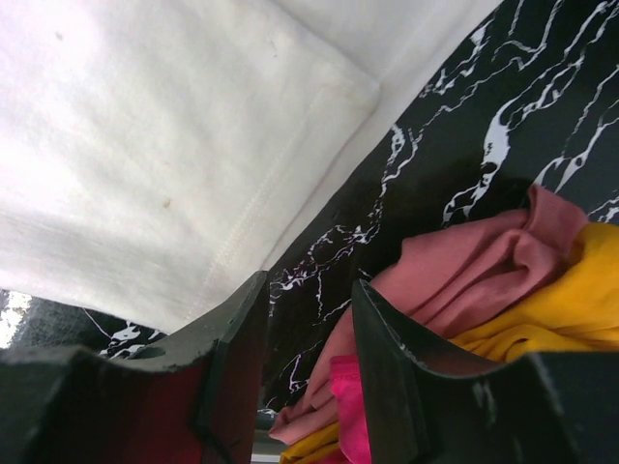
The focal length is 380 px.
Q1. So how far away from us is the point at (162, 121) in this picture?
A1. 5.3 inches.

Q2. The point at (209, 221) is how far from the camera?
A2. 6.4 inches.

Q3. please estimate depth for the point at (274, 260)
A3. 7.3 inches.

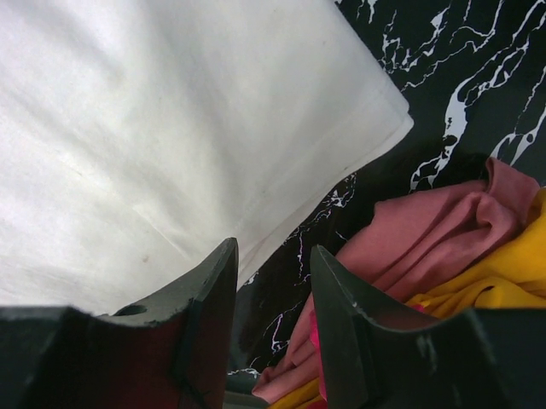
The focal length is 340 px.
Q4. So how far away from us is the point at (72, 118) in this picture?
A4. 5.2 inches.

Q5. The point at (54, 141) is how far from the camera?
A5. 5.4 inches.

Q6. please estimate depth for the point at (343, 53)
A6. 5.7 inches.

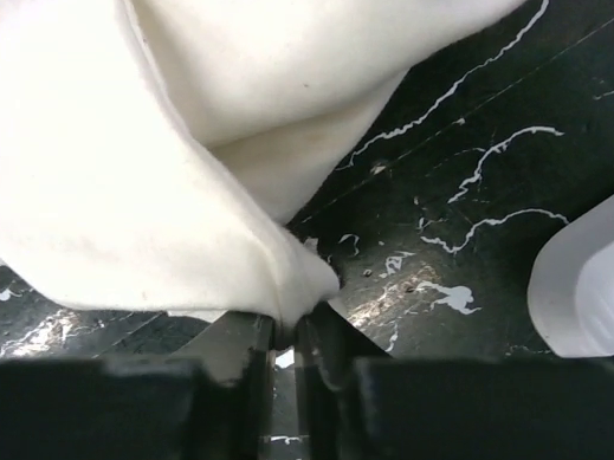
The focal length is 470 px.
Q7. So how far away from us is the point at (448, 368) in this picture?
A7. 1.3 inches.

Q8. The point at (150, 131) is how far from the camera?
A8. 3.9 inches.

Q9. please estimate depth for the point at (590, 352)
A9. 5.5 inches.

